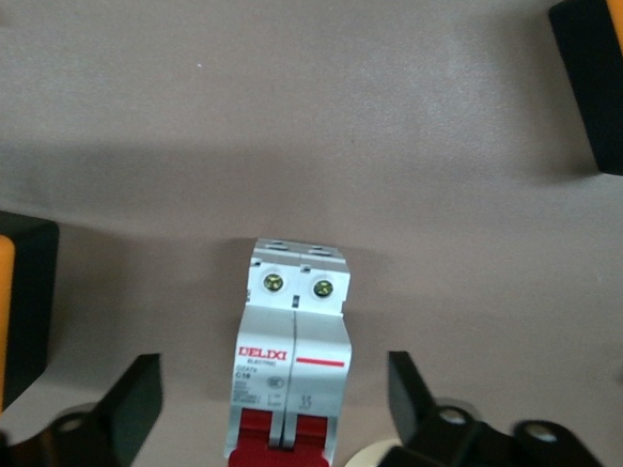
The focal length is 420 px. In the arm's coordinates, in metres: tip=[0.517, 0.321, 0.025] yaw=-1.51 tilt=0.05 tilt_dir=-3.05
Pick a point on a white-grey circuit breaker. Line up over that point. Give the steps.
White-grey circuit breaker: pixel (294, 340)
Where the gripper would land: (274, 362)
Offset right in the image ~ 0.009 m
Offset up in the image ~ 0.025 m
Image right, in the arm's axes = (cos(yaw), sin(yaw)) = (cos(-1.51), sin(-1.51)) = (0.061, -0.998)
Image up, in the arm's axes = (-sin(yaw), cos(yaw)) = (0.998, 0.061)
Move = offset right * image right + offset up * image up = 0.009 * (0.061, -0.998) + 0.025 * (0.998, 0.061) = (0.025, -0.007) m
Target = tip + move = (0.517, 0.321) + (0.025, -0.007) = (0.542, 0.314) m
Distance to move = sqrt(0.025**2 + (-0.007)**2) = 0.026 m
Lined up before the move (within 0.02 m)? 0.026 >= 0.02, so no
